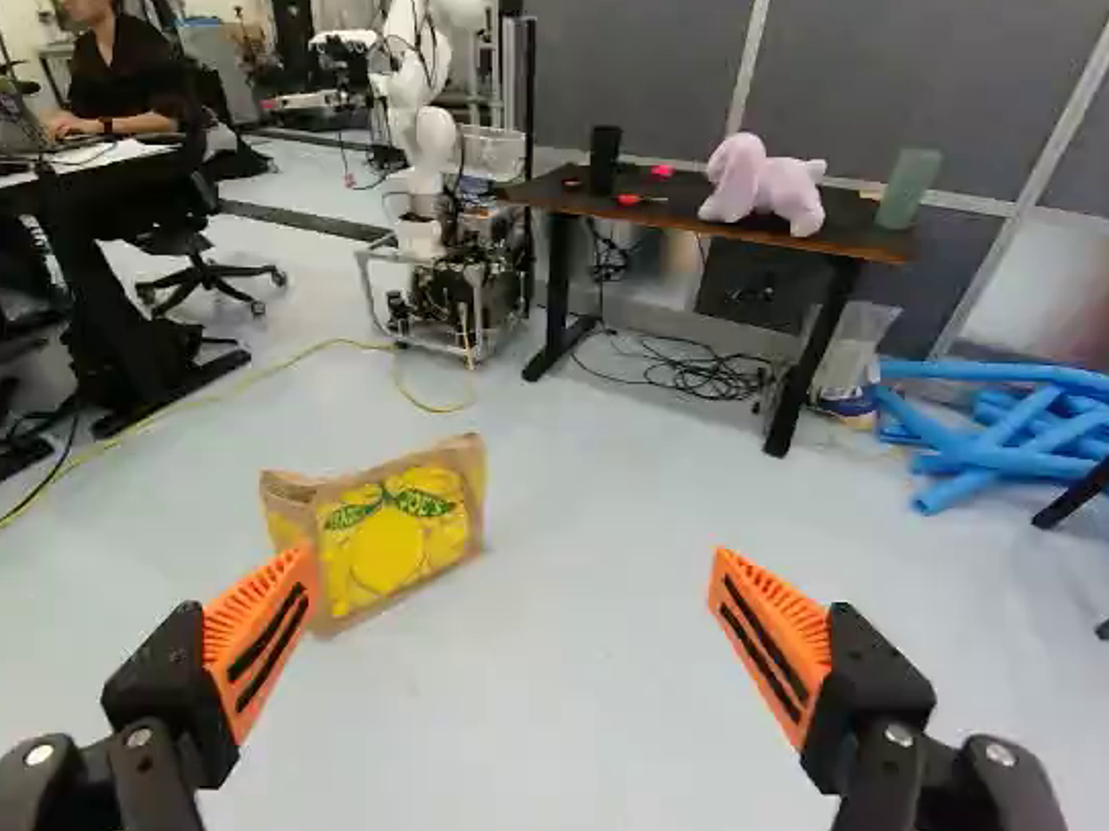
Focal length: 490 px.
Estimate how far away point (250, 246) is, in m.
3.016
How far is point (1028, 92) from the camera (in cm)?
122.4
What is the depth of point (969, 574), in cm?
118.9
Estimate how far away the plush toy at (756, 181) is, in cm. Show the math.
True size ≈ 26.4 cm
Edges: (708, 173), (818, 193)
Size in the image = √((818 − 708)² + (193 − 173)²) = 112 px
Distance from the camera = focal length × true size ÷ size in the image = 490 × 26.4 ÷ 112 = 115.5 cm
